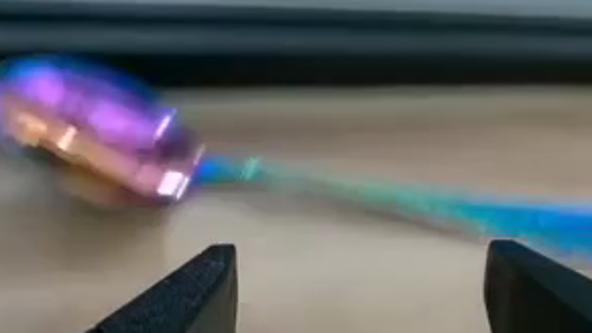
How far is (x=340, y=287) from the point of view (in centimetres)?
16.6

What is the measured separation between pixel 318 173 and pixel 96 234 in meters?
0.060

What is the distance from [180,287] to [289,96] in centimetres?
11.3

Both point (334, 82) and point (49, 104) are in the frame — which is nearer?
point (49, 104)

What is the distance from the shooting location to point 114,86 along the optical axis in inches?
6.52

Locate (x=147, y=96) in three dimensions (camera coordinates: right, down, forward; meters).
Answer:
(-0.041, -0.019, 0.181)

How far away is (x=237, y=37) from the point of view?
184 mm

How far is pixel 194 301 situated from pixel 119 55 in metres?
0.106

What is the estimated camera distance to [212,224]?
0.547 ft

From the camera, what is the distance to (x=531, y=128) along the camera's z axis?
212 mm

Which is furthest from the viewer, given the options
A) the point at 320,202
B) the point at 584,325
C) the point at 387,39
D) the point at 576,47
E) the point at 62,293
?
the point at 576,47

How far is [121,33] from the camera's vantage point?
17.4cm

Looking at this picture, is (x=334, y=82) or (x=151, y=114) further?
(x=334, y=82)

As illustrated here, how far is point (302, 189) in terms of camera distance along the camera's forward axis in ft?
0.585

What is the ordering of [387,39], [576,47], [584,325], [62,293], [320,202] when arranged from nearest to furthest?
[584,325]
[62,293]
[320,202]
[387,39]
[576,47]

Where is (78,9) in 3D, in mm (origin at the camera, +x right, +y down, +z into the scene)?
(-57, -41, 172)

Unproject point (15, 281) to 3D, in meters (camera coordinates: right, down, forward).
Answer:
(-0.062, 0.026, 0.147)

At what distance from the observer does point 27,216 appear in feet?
0.512

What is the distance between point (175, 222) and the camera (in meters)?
0.165

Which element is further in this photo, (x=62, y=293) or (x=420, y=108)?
(x=420, y=108)

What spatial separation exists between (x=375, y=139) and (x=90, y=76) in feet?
0.266

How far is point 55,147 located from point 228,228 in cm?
4.6
